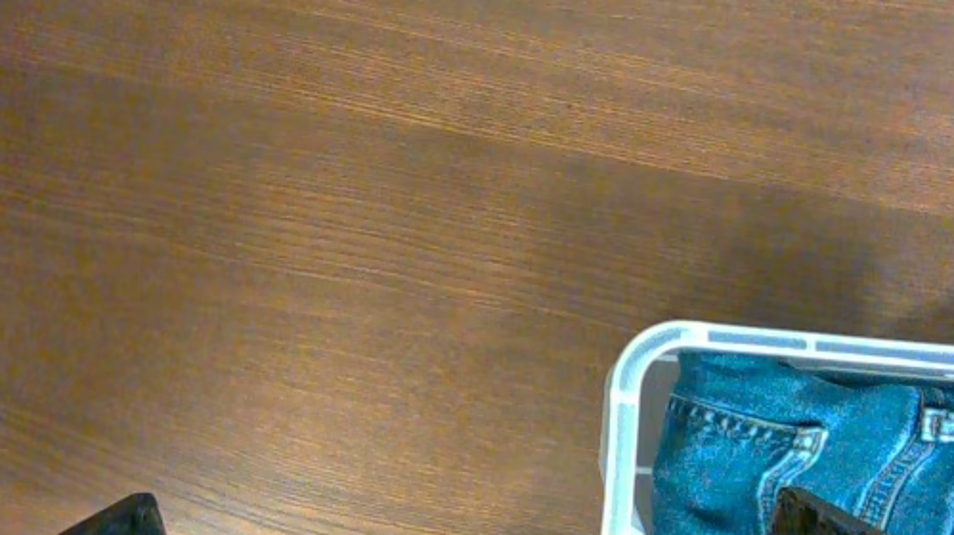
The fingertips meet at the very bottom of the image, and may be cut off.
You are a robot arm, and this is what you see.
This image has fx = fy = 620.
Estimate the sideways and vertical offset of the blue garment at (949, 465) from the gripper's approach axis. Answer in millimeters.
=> Right 204 mm, down 104 mm
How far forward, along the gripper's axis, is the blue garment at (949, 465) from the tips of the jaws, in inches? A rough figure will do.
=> Roughly 5 in
